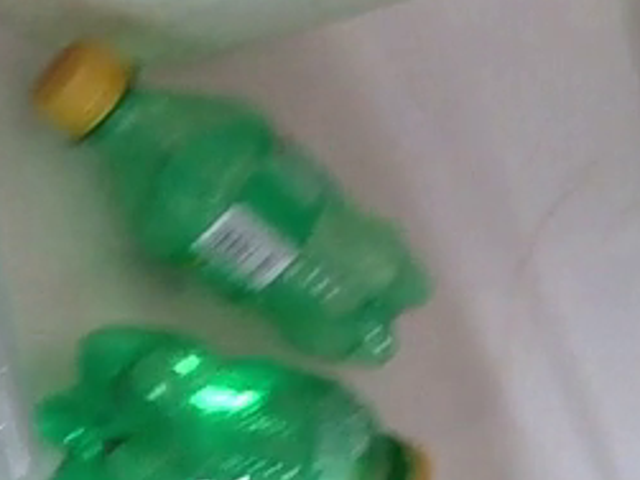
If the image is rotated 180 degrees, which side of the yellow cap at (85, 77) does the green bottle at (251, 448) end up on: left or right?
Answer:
left
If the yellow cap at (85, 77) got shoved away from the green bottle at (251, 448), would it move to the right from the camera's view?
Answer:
no
